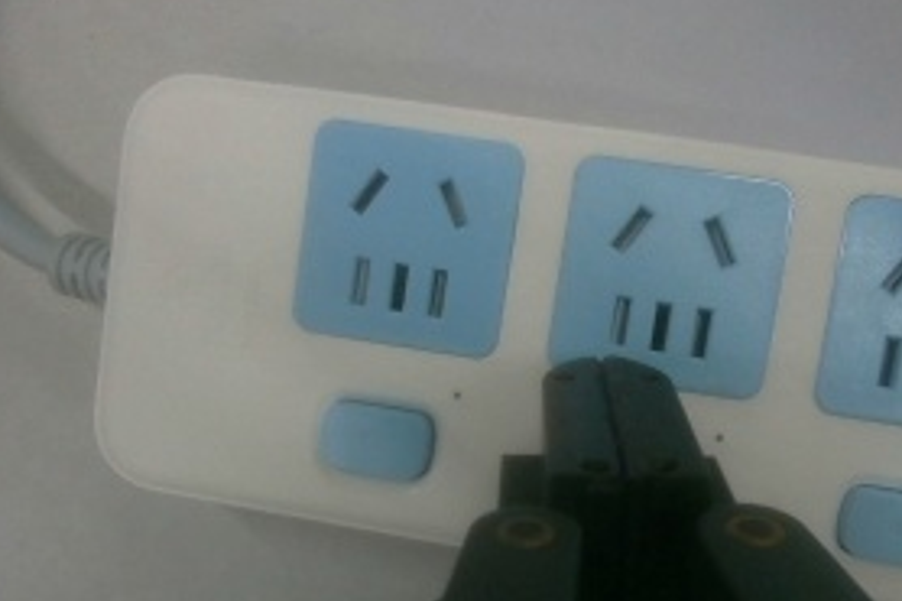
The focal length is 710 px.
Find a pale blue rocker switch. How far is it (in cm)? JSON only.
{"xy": [374, 436], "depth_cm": 11.3}
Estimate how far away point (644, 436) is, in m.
0.079
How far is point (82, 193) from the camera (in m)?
0.145
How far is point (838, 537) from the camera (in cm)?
11.0
